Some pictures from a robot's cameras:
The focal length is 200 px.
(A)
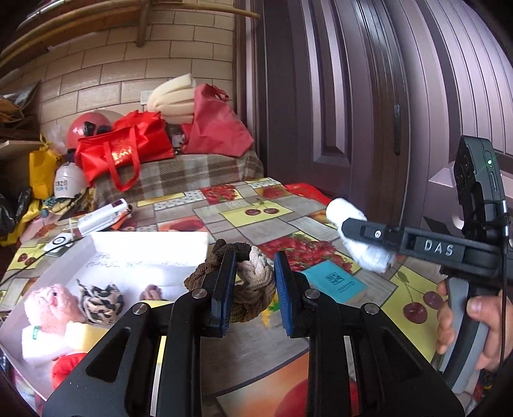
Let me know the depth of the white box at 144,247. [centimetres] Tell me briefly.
The white box at 144,247 sits about 30.6 centimeters away.

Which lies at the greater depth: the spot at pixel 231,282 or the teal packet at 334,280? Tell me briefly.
That would be the teal packet at 334,280.

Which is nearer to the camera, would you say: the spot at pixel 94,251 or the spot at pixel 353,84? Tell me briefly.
The spot at pixel 94,251 is the nearer one.

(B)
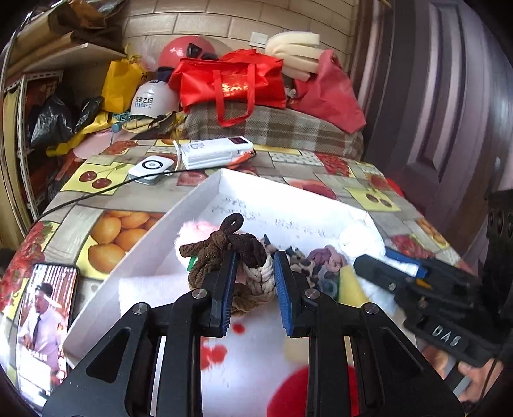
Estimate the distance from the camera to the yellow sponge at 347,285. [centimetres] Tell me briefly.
The camera is 12.3 centimeters from the yellow sponge at 347,285.

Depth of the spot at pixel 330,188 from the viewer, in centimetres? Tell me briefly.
About 42.8 centimeters from the camera.

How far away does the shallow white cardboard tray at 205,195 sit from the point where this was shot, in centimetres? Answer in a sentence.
The shallow white cardboard tray at 205,195 sits about 26.5 centimeters away.

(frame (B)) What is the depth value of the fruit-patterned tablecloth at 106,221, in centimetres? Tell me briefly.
I'd say 20.4 centimeters.

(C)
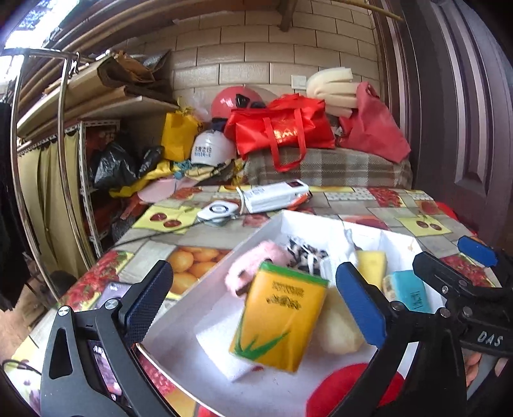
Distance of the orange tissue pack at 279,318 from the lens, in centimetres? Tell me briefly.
The orange tissue pack at 279,318 sits about 11.4 centimeters away.

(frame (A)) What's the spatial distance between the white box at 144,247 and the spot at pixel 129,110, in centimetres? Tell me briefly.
Somewhere around 91.1 centimeters.

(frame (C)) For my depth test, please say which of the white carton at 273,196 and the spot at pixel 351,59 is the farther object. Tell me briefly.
The spot at pixel 351,59 is further away.

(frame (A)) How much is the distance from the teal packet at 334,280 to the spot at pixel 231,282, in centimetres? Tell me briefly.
That's roughly 16.3 centimeters.

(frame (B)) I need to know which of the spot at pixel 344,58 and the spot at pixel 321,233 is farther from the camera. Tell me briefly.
the spot at pixel 344,58

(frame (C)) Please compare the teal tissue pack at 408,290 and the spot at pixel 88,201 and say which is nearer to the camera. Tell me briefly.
I'd say the teal tissue pack at 408,290.

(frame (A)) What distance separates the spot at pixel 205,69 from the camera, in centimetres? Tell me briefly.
94.2 centimeters from the camera.

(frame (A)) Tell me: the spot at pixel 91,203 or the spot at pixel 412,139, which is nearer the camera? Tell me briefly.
The spot at pixel 412,139 is nearer the lens.

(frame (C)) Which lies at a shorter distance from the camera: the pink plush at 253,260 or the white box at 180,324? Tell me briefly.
The white box, by the look of it.

